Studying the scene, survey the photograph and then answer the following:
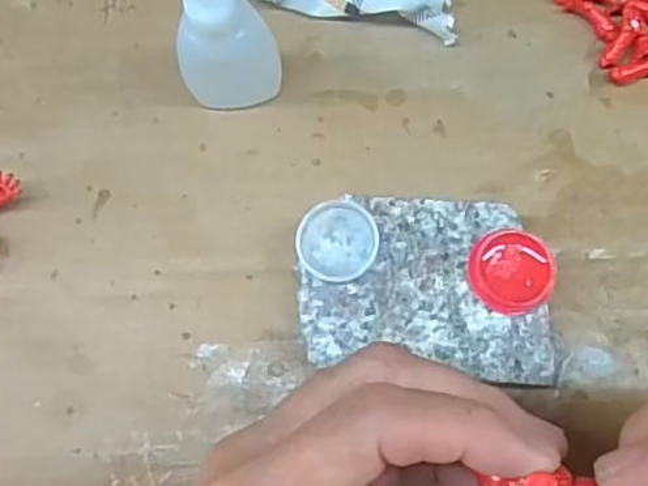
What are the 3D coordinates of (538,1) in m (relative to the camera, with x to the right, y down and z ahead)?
(0.084, -0.094, 0.291)

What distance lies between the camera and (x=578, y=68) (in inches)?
11.17

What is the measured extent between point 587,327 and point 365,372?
11.1cm

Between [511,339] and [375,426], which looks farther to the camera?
[511,339]

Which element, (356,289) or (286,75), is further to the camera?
(286,75)

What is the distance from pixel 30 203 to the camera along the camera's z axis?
0.281 m

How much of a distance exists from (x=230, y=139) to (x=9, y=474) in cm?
14.1

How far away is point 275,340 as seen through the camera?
267 mm

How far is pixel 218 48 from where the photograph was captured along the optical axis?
0.239m

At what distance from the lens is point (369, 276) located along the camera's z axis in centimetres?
25.1

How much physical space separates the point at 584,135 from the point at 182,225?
152 mm

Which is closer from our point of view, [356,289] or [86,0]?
[356,289]

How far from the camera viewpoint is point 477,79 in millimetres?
286

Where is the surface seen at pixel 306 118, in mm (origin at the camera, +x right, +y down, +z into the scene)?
(-7, -47, 285)

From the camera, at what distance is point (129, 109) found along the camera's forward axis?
288mm

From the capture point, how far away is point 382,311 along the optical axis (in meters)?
0.248

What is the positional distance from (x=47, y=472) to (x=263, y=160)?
13.3cm

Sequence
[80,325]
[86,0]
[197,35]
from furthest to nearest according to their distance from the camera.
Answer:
[86,0] > [80,325] > [197,35]

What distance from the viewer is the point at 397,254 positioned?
252 mm

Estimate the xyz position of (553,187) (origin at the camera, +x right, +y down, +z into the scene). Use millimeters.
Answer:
(84, -20, 273)

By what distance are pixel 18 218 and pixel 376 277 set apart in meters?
0.135

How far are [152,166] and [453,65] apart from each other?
12.0cm

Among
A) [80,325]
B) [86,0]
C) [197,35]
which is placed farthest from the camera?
[86,0]
